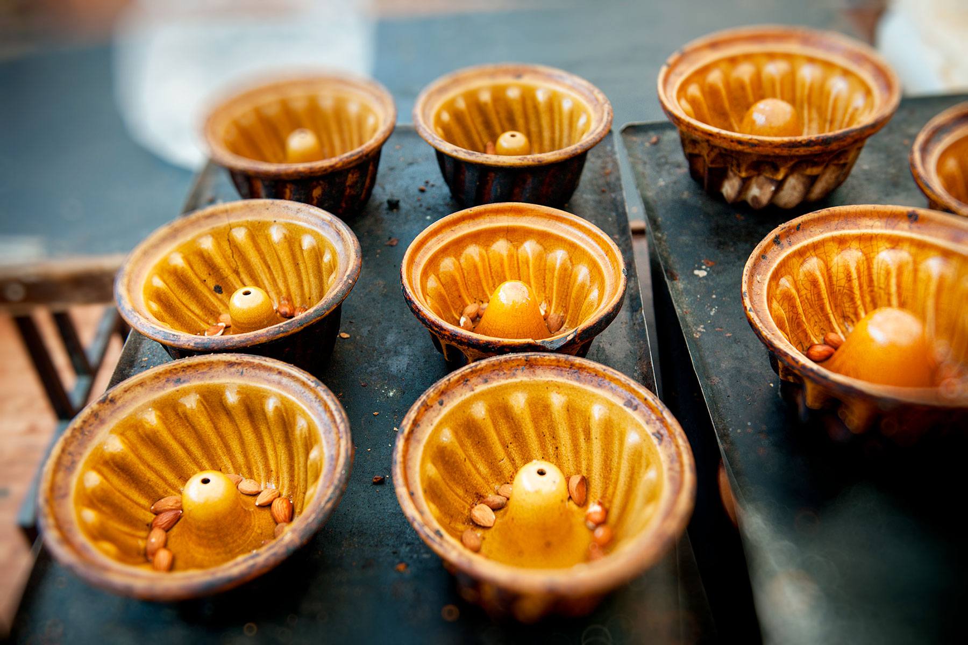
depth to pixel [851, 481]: 469 mm
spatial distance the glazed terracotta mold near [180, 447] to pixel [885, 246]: 450 mm
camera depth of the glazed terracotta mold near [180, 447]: 481 mm
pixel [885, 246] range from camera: 508 mm
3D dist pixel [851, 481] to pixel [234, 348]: 373 mm
